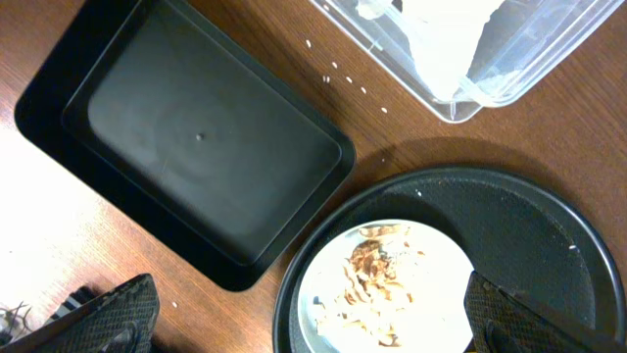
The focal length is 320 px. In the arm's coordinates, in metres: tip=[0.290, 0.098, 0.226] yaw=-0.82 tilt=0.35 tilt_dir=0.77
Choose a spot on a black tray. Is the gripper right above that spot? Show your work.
Black tray: at (153, 108)
Spot straight below the gripper: (314, 184)
Error right in the image ≈ -0.165 m
Error up in the image ≈ 0.076 m
Image right, in the arm's axes = (cos(yaw), sin(yaw)) = (cos(-0.82), sin(-0.82)) = (0.682, -0.731)
Image up, in the arm's axes = (-sin(yaw), cos(yaw)) = (0.731, 0.682)
Move = error right × image right + error up × image up = -0.165 × (0.682, -0.731) + 0.076 × (0.731, 0.682) = (-0.057, 0.172) m
Goal = tip + move = (0.290, 0.098) + (-0.057, 0.172) = (0.233, 0.270) m
Length of the move = √((-0.057)² + 0.172²) = 0.181 m
Lined up (within 0.02 m)? 0.181 ≥ 0.02, so no
